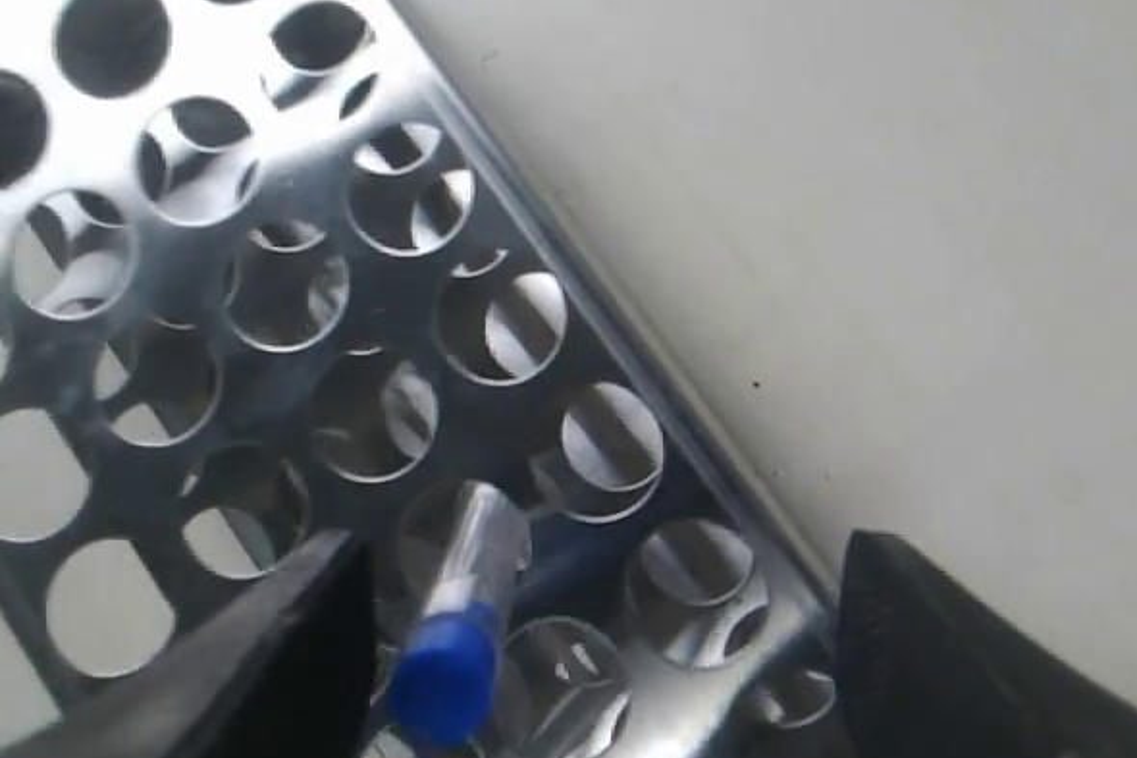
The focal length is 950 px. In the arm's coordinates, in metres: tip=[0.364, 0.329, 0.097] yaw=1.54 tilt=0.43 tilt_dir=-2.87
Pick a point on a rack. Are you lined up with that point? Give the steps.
Rack: at (602, 330)
Going straight down, the gripper lands at: (629, 563)
Offset right in the image ≈ -0.005 m
Offset up in the image ≈ 0.036 m
Image right, in the arm's axes = (cos(yaw), sin(yaw)) = (cos(1.54), sin(1.54)) = (0.031, 1.000)
Image up, in the arm's axes = (-sin(yaw), cos(yaw)) = (-1.000, 0.031)
Move = offset right × image right + offset up × image up = -0.005 × (0.031, 1.000) + 0.036 × (-1.000, 0.031) = (-0.036, -0.004) m
Goal = tip + move = (0.364, 0.329) + (-0.036, -0.004) = (0.328, 0.325) m
Length of the move = √((-0.036)² + (-0.004)²) = 0.036 m
Lined up (within 0.02 m)? 0.036 ≥ 0.02, so no
